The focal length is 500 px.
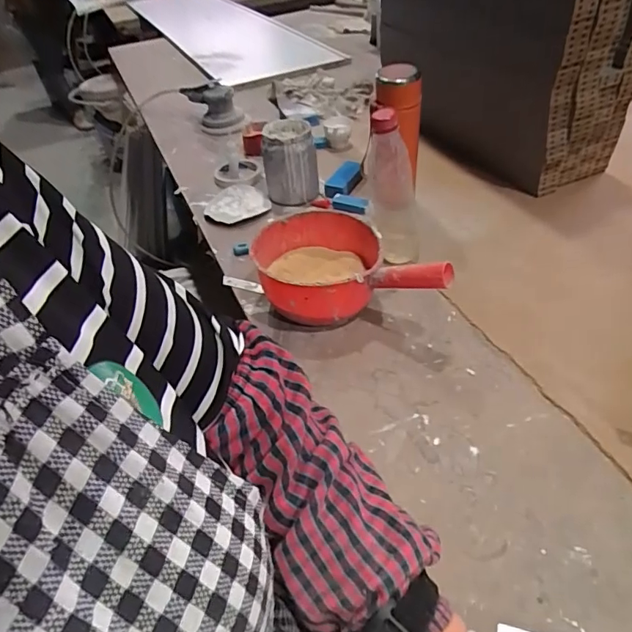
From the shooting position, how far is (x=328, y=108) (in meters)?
1.156

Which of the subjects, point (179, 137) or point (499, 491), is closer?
point (499, 491)

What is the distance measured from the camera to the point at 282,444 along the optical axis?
0.302m

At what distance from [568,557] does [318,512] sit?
0.866 feet

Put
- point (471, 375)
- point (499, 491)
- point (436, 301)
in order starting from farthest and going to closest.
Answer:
point (436, 301) > point (471, 375) > point (499, 491)

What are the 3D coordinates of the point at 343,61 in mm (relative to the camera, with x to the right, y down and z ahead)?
(77, -717, 1398)

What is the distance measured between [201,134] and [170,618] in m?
1.148

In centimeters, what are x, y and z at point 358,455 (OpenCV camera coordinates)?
(3.0, 9.9, 35.1)

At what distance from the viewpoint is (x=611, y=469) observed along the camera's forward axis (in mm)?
478

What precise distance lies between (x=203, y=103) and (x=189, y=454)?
112.7cm

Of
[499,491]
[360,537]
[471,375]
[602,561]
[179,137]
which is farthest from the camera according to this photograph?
[179,137]

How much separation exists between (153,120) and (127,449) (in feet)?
4.267

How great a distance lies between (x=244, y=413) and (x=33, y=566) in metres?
0.147

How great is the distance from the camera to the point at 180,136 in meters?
1.216

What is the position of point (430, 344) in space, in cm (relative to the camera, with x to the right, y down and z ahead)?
(14.1, 3.5, 61.3)

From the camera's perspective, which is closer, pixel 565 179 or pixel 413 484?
pixel 413 484

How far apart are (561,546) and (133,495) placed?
399 mm

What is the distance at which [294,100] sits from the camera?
126.5cm

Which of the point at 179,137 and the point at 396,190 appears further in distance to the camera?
the point at 179,137

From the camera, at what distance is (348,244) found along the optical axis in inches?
27.88

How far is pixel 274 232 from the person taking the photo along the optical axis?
0.689m

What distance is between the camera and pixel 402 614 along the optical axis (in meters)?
0.293

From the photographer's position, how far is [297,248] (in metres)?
0.726
